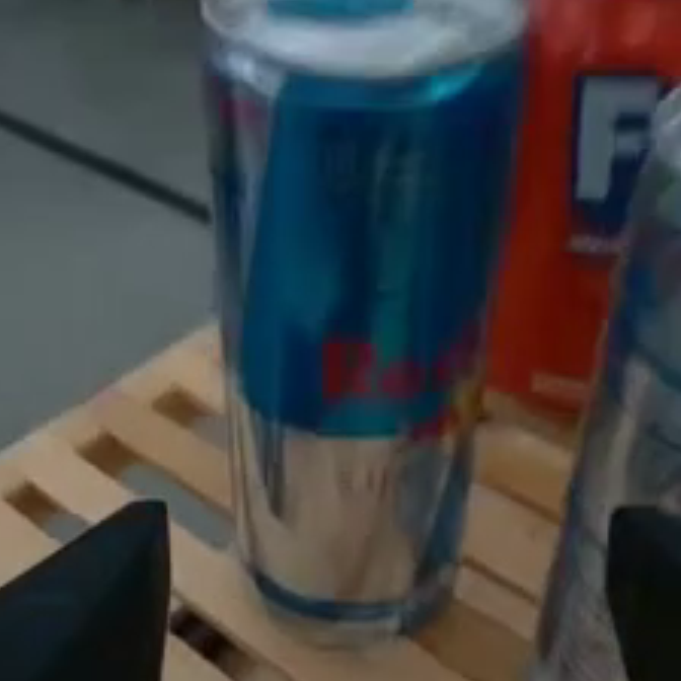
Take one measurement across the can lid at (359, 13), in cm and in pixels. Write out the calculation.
Real size ~ 4.9 cm
Endpoints: (202, 13), (524, 13)
Size in pixels = 524 - 202 = 322 px
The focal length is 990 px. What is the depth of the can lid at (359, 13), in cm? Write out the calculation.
Distance from the camera = focal length * real size / size in pixels = 990 * 4.9 / 322 = 15.1 cm
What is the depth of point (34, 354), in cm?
203.3
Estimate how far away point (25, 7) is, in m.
3.73
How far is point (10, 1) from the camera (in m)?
3.80
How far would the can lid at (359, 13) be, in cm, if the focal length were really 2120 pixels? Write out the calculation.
Distance from the camera = focal length * real size / size in pixels = 2120 * 4.9 / 322 = 32.3 cm
